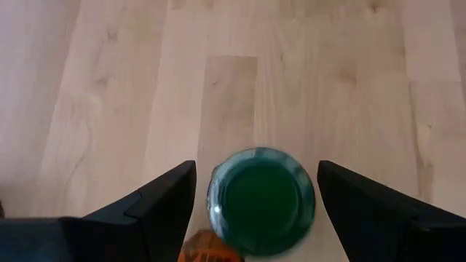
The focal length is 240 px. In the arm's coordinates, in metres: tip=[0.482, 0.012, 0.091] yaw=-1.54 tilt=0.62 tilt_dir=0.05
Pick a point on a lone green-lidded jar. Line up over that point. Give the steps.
Lone green-lidded jar: at (260, 199)
Where the gripper would land: (256, 174)
Gap right in the picture: about 0.001 m
Gap up in the picture: about -0.011 m
Picture right, in the arm's axes = (cos(yaw), sin(yaw)) = (cos(-1.54), sin(-1.54)) = (0.031, -1.000)
Picture up, in the arm's axes = (-sin(yaw), cos(yaw)) = (1.000, 0.031)
Move = gap right * picture right + gap up * picture up = 0.001 * (0.031, -1.000) + (-0.011) * (1.000, 0.031) = (-0.011, -0.001) m
Goal = tip + move = (0.482, 0.012) + (-0.011, -0.001) = (0.471, 0.011) m
Length of the move = sqrt((-0.011)^2 + (-0.001)^2) = 0.011 m
Already lined up (within 0.02 m)? 0.011 < 0.02, so yes
